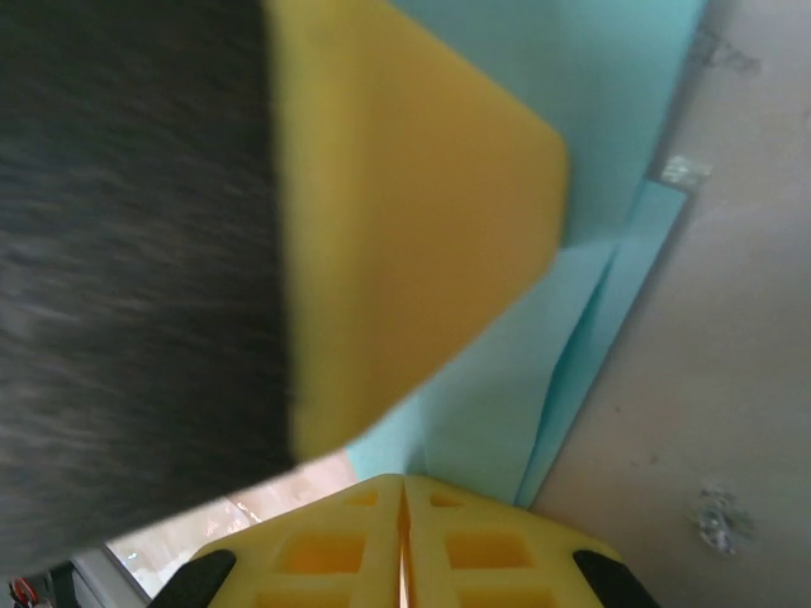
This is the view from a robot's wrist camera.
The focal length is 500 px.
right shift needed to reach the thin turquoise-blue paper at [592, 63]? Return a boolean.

True

